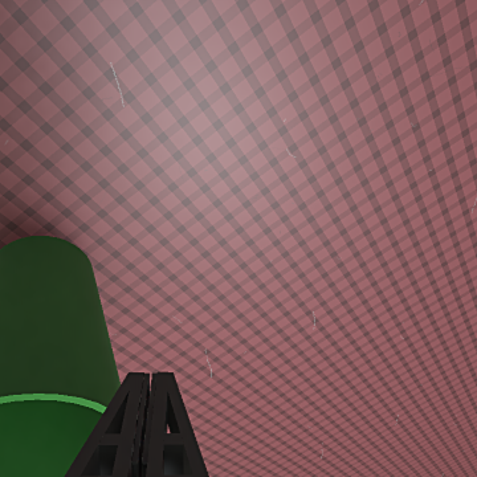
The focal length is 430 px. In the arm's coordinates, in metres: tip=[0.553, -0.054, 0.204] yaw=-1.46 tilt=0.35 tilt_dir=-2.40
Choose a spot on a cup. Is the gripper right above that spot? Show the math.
Cup: pixel (15, 358)
Going straight down, the gripper lands at: (120, 205)
Gap right in the picture: about -0.043 m
Gap up in the picture: about -0.003 m
Picture right, in the arm's axes = (cos(yaw), sin(yaw)) = (cos(-1.46), sin(-1.46)) = (0.111, -0.994)
Picture up, in the arm's axes = (-sin(yaw), cos(yaw)) = (0.994, 0.111)
Move = gap right * picture right + gap up * picture up = -0.043 * (0.111, -0.994) + (-0.003) * (0.994, 0.111) = (-0.008, 0.042) m
Target = tip + move = (0.553, -0.054) + (-0.008, 0.042) = (0.545, -0.012) m
Length of the move = sqrt((-0.008)^2 + 0.042^2) = 0.043 m
Lined up (within 0.02 m)? 0.043 >= 0.02, so no
